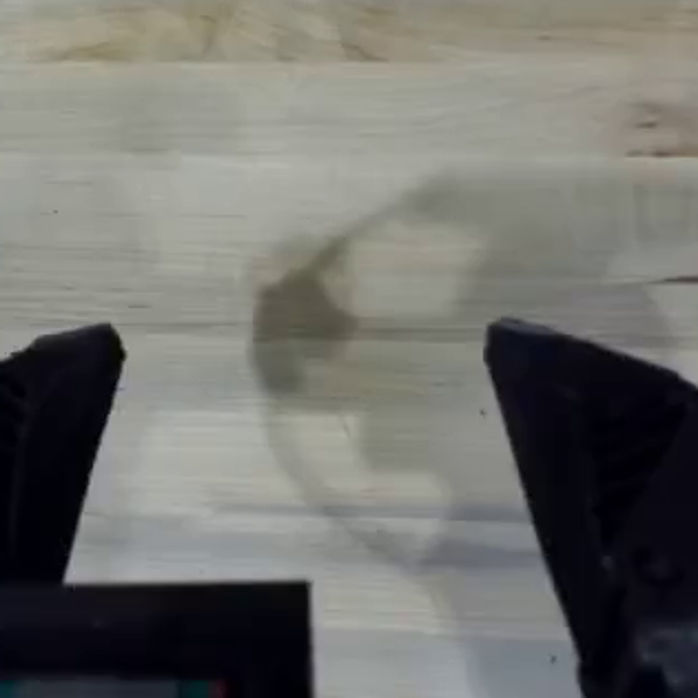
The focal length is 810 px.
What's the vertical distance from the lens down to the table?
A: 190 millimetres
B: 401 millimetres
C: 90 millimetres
B

